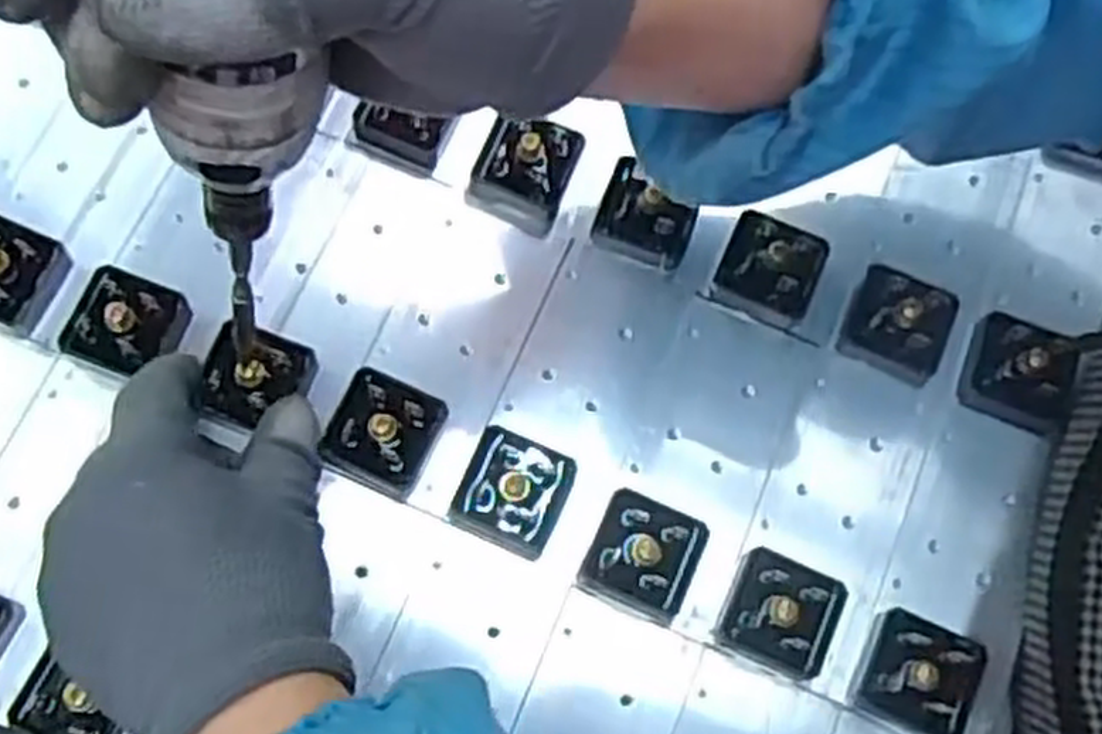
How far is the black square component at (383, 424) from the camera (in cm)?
38.4
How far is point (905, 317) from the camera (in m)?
0.388
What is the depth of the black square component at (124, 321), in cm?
38.8
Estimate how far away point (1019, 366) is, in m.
0.381
